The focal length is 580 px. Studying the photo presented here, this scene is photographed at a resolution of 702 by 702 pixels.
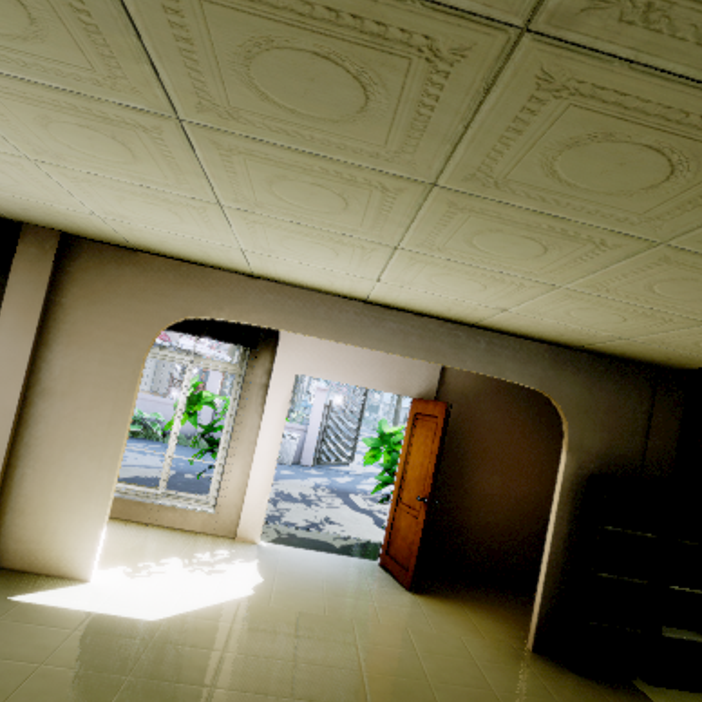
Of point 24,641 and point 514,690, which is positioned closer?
point 24,641

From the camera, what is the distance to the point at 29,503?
493 cm

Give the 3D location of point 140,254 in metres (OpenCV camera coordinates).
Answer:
(-1.78, -0.82, 5.14)

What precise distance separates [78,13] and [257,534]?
6.19m

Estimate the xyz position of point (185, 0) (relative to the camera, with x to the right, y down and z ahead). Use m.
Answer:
(-0.41, -0.89, 1.54)

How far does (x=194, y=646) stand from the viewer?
408cm

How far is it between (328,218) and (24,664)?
10.3ft

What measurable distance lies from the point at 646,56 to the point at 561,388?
4315mm

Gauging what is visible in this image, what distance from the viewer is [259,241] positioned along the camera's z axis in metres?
3.89

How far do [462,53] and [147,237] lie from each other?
3599 millimetres

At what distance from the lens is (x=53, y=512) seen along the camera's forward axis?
493 cm

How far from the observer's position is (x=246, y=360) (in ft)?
23.6

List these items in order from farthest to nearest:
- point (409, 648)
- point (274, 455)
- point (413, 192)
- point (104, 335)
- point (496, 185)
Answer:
1. point (274, 455)
2. point (104, 335)
3. point (409, 648)
4. point (413, 192)
5. point (496, 185)

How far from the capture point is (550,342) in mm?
5284

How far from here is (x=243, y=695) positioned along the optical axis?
11.6 feet

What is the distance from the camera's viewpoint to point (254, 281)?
5.18 metres

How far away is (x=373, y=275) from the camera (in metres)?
4.15

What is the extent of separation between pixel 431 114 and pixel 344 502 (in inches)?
475

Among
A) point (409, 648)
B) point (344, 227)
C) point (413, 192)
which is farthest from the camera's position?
point (409, 648)

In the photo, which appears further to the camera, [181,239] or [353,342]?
[353,342]

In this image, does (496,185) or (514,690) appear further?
(514,690)

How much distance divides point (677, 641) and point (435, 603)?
232cm

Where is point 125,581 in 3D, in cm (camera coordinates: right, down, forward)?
(-191, 199, 507)
